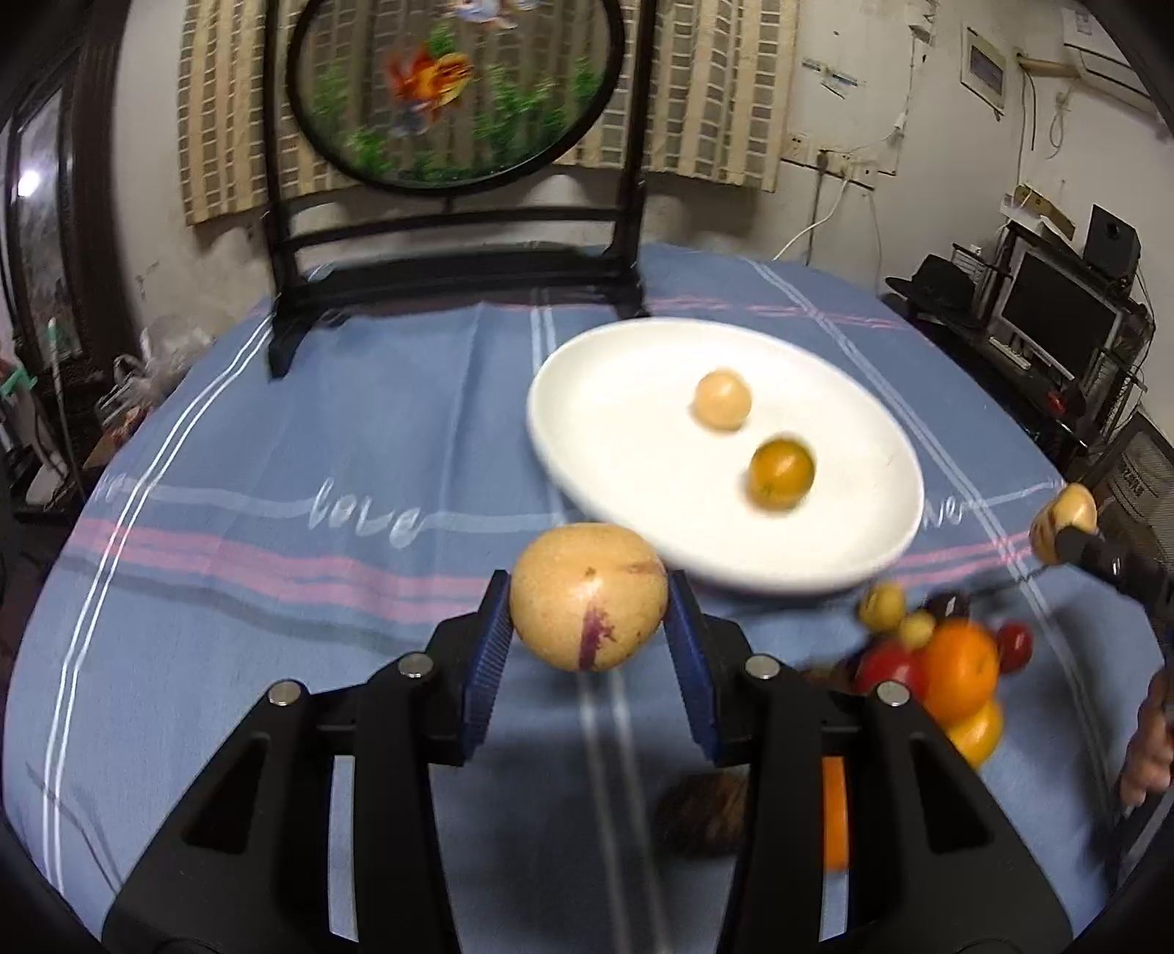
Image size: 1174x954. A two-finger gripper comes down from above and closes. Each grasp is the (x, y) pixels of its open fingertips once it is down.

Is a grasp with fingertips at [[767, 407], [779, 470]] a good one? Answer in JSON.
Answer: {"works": false, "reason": "finger_hits_object"}

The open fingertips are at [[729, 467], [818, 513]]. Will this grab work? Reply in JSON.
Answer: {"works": true}

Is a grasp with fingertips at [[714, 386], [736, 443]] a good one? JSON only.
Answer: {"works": true}

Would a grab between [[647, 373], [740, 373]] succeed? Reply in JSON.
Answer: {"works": false, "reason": "misses"}

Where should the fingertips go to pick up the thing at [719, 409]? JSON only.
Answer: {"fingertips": [[679, 407], [756, 408]]}

